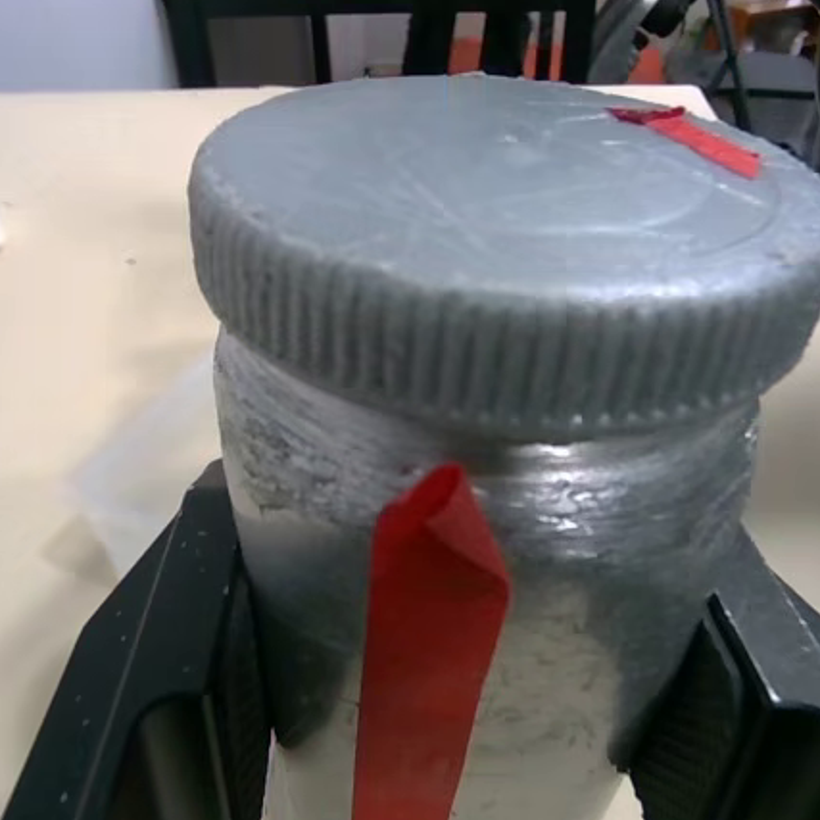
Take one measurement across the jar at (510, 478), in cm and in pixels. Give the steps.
Actual size ≈ 4.2 cm
Edges: (227, 478), (749, 478)
Size in pixels = 749 - 227 = 522 px
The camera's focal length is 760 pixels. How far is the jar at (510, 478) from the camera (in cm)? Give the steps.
Depth = focal length * actual size / size in pixels = 760 * 4.2 / 522 = 6.1 cm
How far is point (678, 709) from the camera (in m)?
0.067
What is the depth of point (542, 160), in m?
0.062
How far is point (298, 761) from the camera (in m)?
0.074
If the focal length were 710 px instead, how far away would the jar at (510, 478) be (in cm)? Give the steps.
Depth = focal length * actual size / size in pixels = 710 * 4.2 / 522 = 5.7 cm
